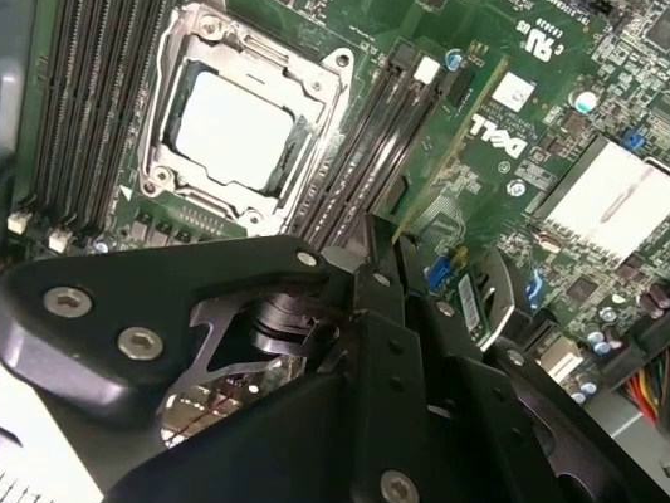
estimated depth of the socket - 208 millimeters
gripper opening for the socket - 77 millimeters
